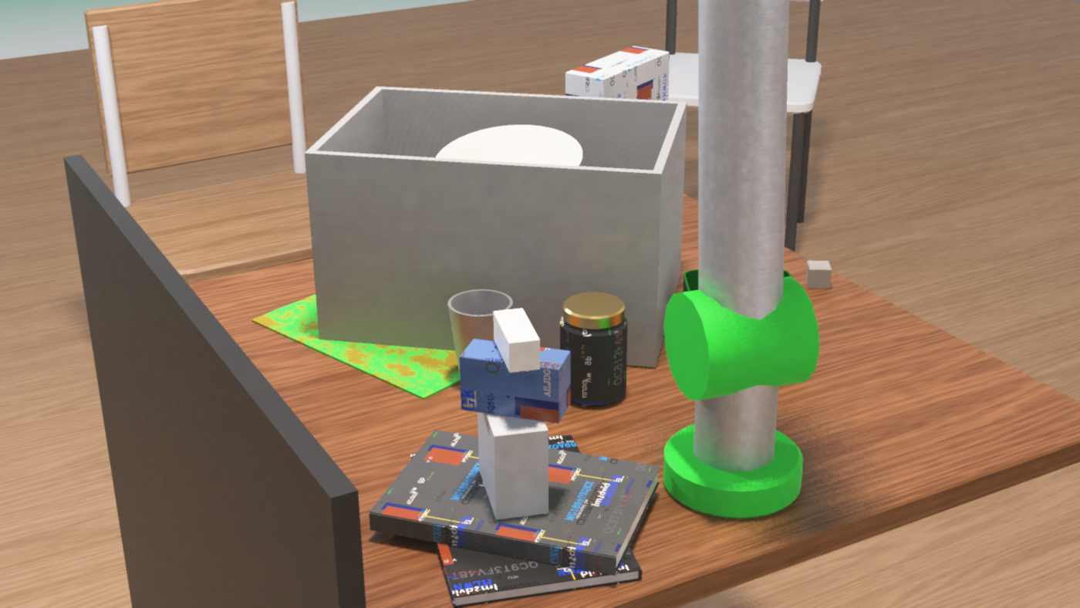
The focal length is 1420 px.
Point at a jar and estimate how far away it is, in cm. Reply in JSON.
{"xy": [595, 348], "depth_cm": 141.9}
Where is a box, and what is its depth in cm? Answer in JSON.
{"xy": [514, 464], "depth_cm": 119.3}
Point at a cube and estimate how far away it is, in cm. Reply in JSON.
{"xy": [818, 275], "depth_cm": 171.4}
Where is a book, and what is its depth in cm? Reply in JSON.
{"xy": [562, 536], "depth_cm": 118.9}
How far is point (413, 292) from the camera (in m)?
1.548
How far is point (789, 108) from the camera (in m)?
3.466
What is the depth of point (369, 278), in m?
1.552
